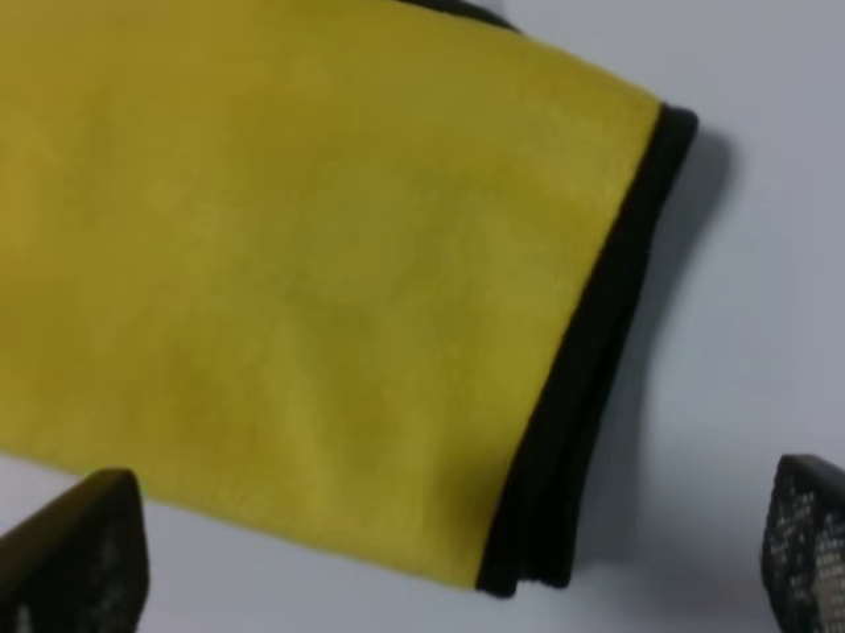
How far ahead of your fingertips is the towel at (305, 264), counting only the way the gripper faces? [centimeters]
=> ~9 cm
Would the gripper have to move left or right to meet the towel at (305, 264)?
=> left
